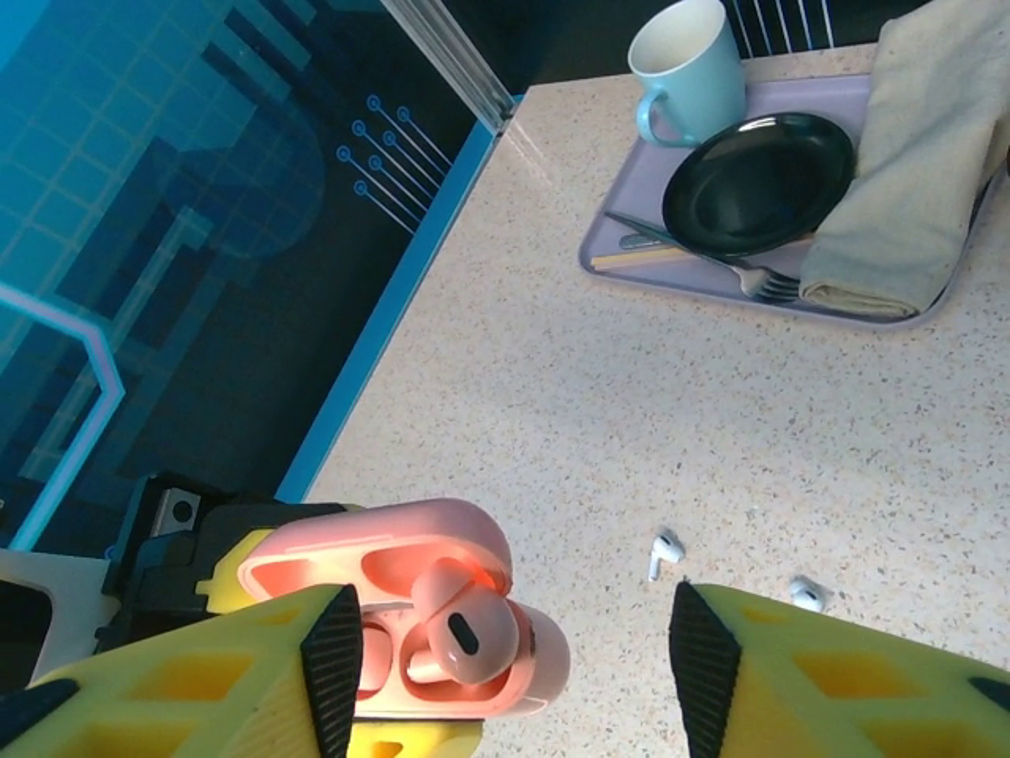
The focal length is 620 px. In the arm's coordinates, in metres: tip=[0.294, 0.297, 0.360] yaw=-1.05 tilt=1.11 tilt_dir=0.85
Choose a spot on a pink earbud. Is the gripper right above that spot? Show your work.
Pink earbud: at (467, 619)
Spot straight below the gripper: (856, 721)
Error right in the image ≈ -0.012 m
Error up in the image ≈ 0.001 m
Image right, in the arm's axes = (cos(yaw), sin(yaw)) = (cos(-1.05), sin(-1.05)) = (0.498, -0.867)
Image up, in the arm's axes = (-sin(yaw), cos(yaw)) = (0.867, 0.498)
Move = error right * image right + error up * image up = -0.012 * (0.498, -0.867) + 0.001 * (0.867, 0.498) = (-0.005, 0.011) m
Goal = tip + move = (0.294, 0.297) + (-0.005, 0.011) = (0.289, 0.308) m
Length of the move = sqrt((-0.005)^2 + 0.011^2) = 0.012 m
Lined up (within 0.02 m)? 0.012 < 0.02, so yes
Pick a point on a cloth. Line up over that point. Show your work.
Cloth: at (886, 251)
Spot straight below the gripper: (856, 721)
Error right in the image ≈ 0.098 m
Error up in the image ≈ 0.273 m
Image right, in the arm's axes = (cos(yaw), sin(yaw)) = (cos(-1.05), sin(-1.05)) = (0.498, -0.867)
Image up, in the arm's axes = (-sin(yaw), cos(yaw)) = (0.867, 0.498)
Move = error right * image right + error up * image up = 0.098 * (0.498, -0.867) + 0.273 * (0.867, 0.498) = (0.285, 0.051) m
Goal = tip + move = (0.294, 0.297) + (0.285, 0.051) = (0.579, 0.348) m
Length of the move = sqrt(0.285^2 + 0.051^2) = 0.290 m
Lined up to begin with (within 0.02 m)? 0.290 >= 0.02, so no
